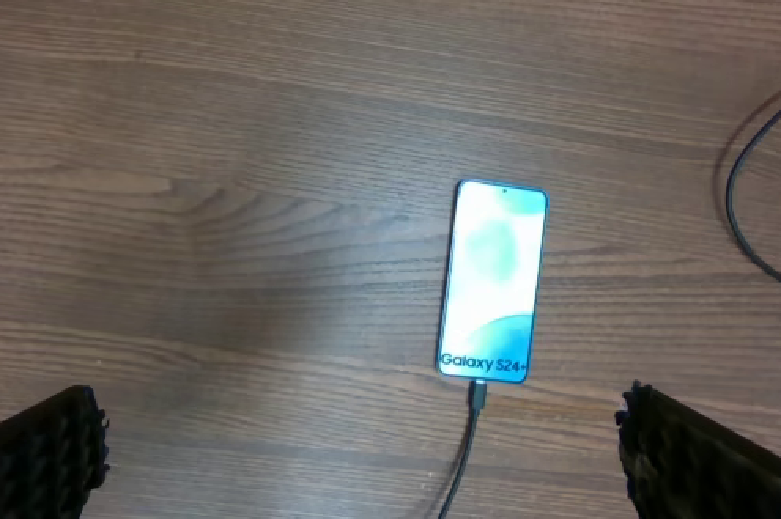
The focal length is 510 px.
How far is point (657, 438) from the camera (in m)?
0.084
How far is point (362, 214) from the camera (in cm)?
40.9
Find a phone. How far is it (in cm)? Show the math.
Location: (499, 213)
Endpoints: (481, 378), (504, 184)
Size in the image = √((504 − 481)² + (378 − 184)²) = 195 px
Real size ≈ 15.6 cm
Depth = focal length × real size ÷ size in the image = 510 × 15.6 ÷ 195 = 40.8 cm
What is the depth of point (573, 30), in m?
0.431
